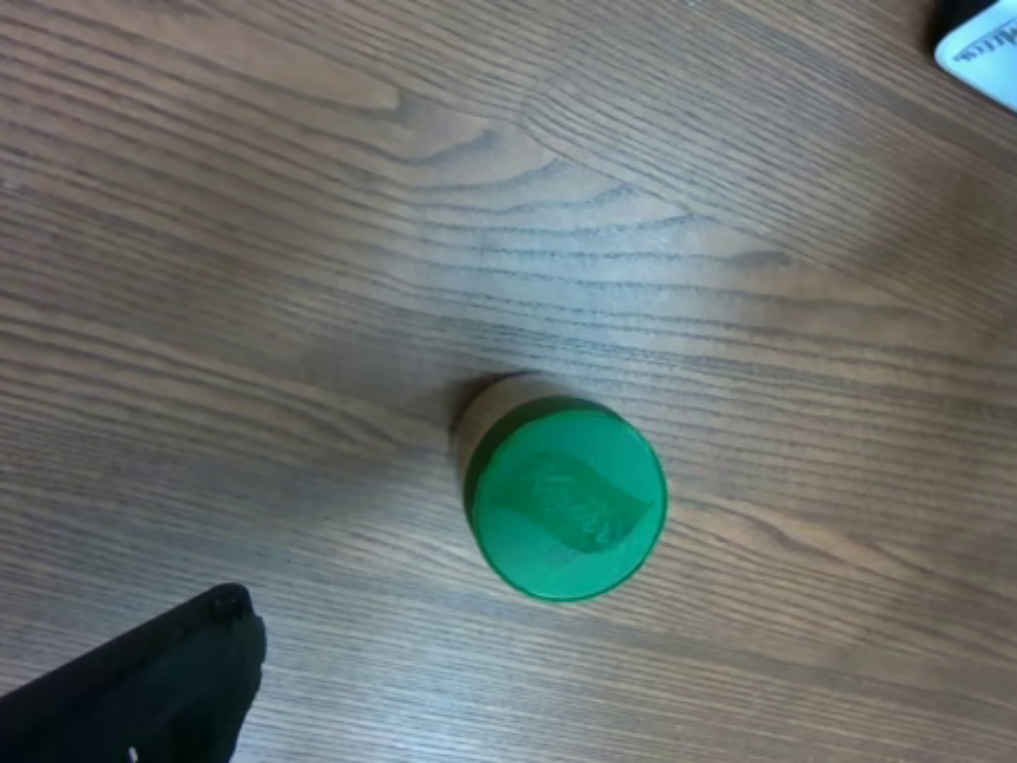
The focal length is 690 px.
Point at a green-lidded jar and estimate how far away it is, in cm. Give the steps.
Location: (564, 480)
Edge pixels: (485, 556), (621, 420)
Apparent size = √((621 - 485)² + (556 - 420)²) = 192 px
Actual size ≈ 6.1 cm
Distance = focal length × actual size / apparent size = 690 × 6.1 / 192 = 21.9 cm
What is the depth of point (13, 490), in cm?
25.4
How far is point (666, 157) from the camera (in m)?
0.304
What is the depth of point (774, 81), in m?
0.312
